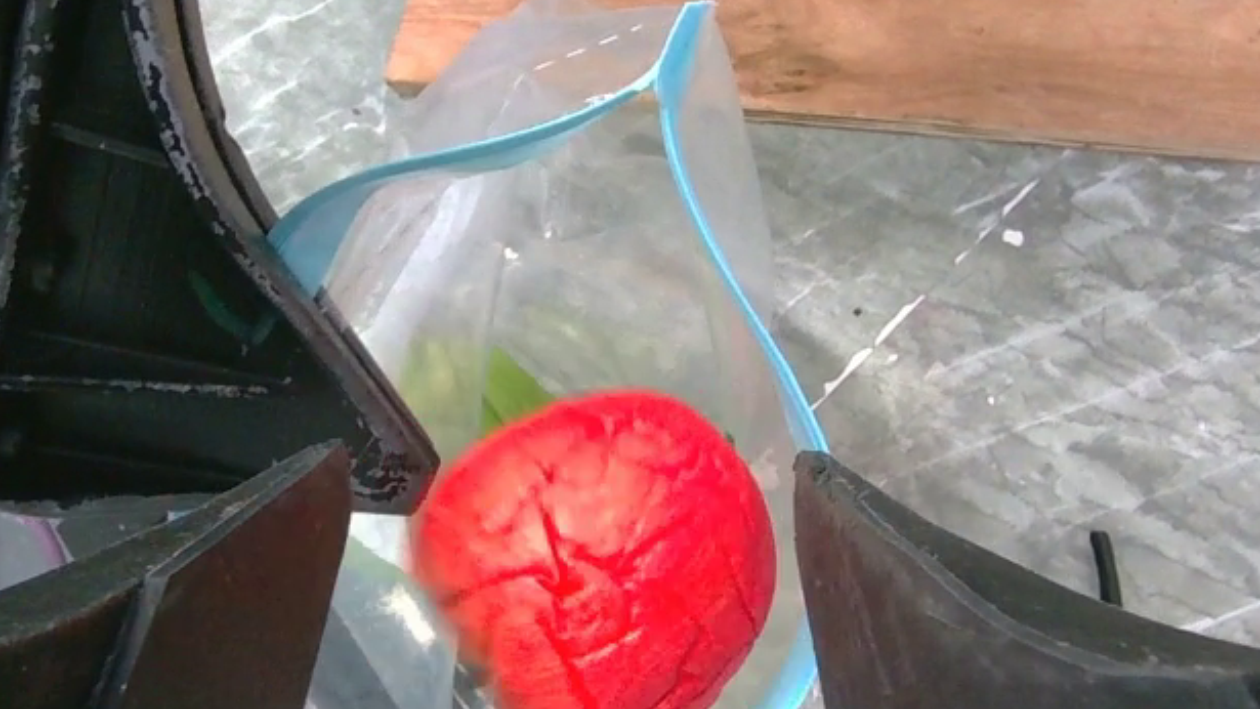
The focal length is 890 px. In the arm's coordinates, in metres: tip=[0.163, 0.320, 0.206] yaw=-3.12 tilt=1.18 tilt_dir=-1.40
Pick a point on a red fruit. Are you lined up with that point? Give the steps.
Red fruit: at (593, 544)
Where the gripper would land if lowered straight down: (588, 476)
Error right in the picture ≈ 0.001 m
Error up in the picture ≈ -0.012 m
Picture right, in the arm's axes = (cos(yaw), sin(yaw)) = (cos(-3.12), sin(-3.12)) = (-1.000, -0.022)
Picture up, in the arm's axes = (-sin(yaw), cos(yaw)) = (0.022, -1.000)
Move = error right * picture right + error up * picture up = 0.001 * (-1.000, -0.022) + (-0.012) * (0.022, -1.000) = (-0.001, 0.012) m
Target = tip + move = (0.163, 0.320) + (-0.001, 0.012) = (0.162, 0.332) m
Length of the move = sqrt((-0.001)^2 + 0.012^2) = 0.012 m
Lined up (within 0.02 m)? 0.012 < 0.02, so yes
